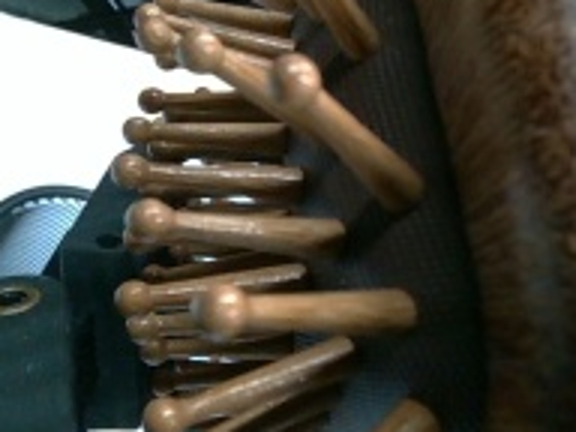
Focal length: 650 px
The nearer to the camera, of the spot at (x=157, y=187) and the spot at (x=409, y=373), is the spot at (x=409, y=373).
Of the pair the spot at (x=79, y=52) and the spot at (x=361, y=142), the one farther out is the spot at (x=79, y=52).
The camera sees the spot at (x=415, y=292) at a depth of 68 mm.
